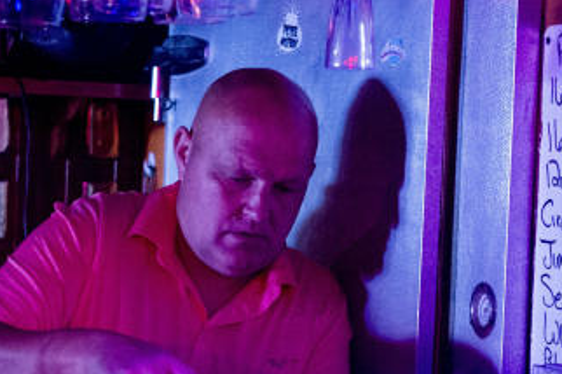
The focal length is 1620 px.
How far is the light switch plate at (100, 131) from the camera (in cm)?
544.1
